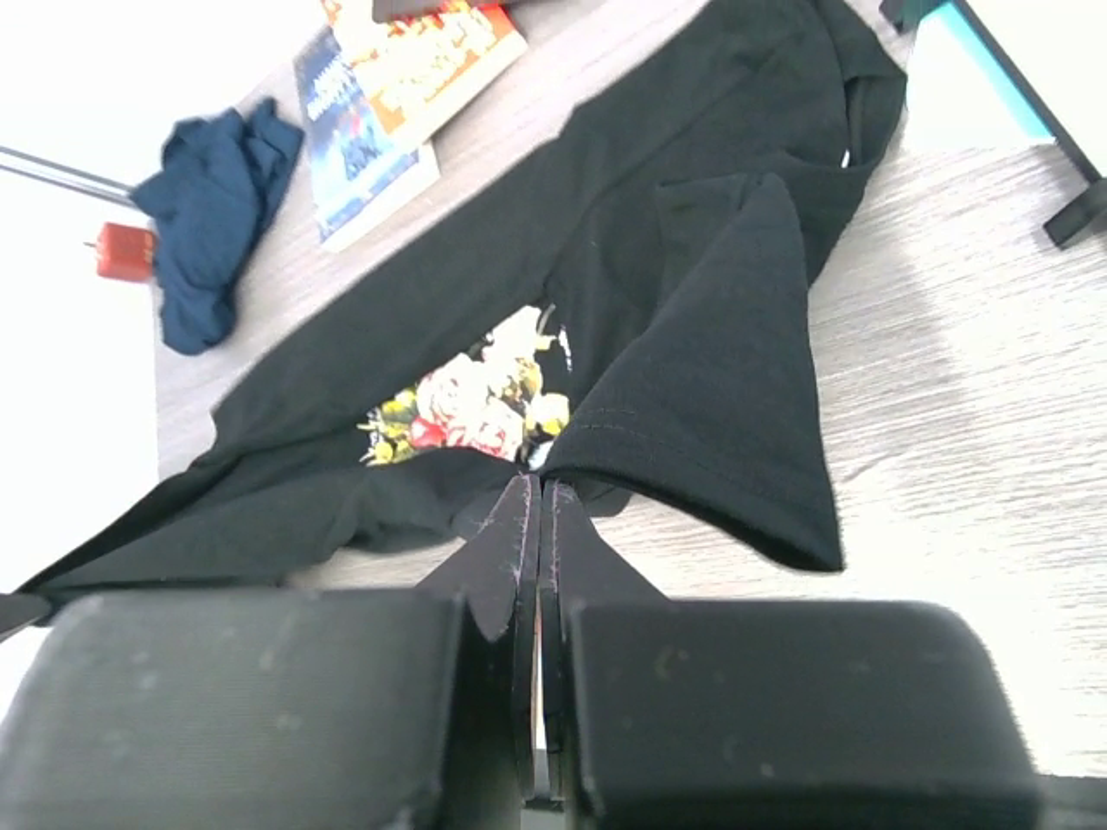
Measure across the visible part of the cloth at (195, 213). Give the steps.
Physical span ≈ 13.7 cm
Opposite edges: (135, 190), (258, 238)
Span in pixels = sqrt((258 - 135)^2 + (238 - 190)^2) = 132 px
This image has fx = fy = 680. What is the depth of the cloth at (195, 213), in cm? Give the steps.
Depth = focal length * physical span / span in pixels = 680 * 13.7 / 132 = 70.6 cm
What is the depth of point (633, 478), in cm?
15.5
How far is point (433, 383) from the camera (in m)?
0.546
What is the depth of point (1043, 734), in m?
0.303
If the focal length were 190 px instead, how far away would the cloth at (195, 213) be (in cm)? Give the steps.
Depth = focal length * physical span / span in pixels = 190 * 13.7 / 132 = 19.7 cm
